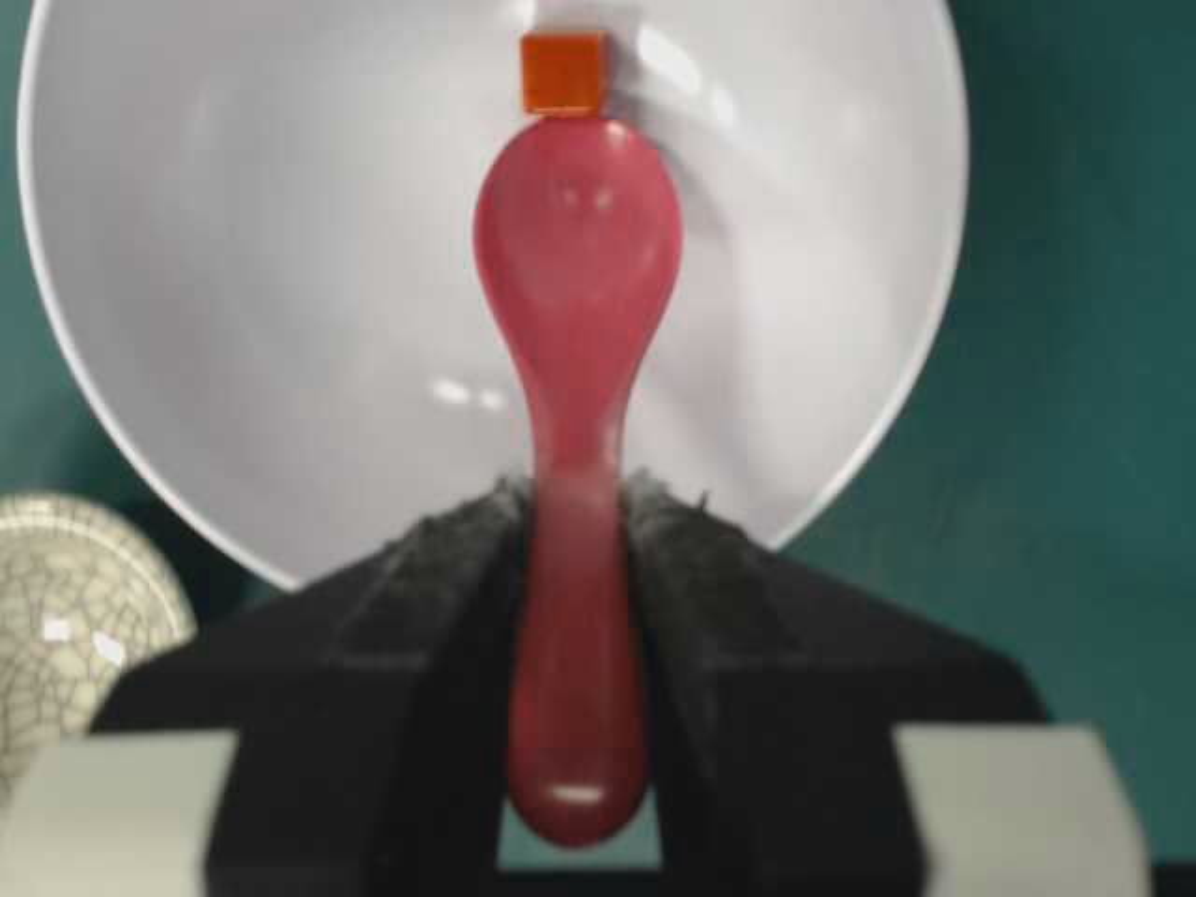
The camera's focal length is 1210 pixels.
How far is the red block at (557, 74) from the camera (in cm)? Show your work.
Physical size ≈ 1.7 cm
Opposite edges: (522, 74), (610, 74)
Size in pixels = 610 − 522 = 88 px
Distance = focal length × physical size / size in pixels = 1210 × 1.7 / 88 = 23.4 cm
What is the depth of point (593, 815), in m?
0.14
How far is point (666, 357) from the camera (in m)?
0.26
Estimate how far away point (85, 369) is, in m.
0.21
